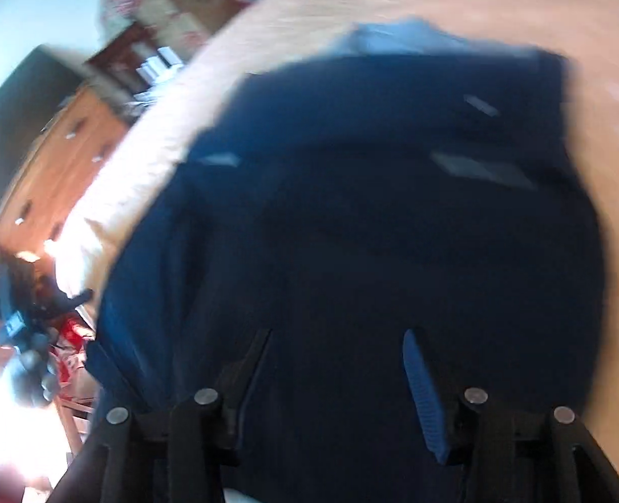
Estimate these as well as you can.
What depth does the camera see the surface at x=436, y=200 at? Around 0.250 meters.
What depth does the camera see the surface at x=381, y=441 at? Around 0.184 meters.
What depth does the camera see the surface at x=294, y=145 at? Around 0.361 meters.
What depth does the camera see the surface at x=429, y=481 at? Around 0.153 meters.
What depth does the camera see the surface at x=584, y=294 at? Around 0.148 meters.
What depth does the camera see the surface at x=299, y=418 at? Around 0.213 meters.
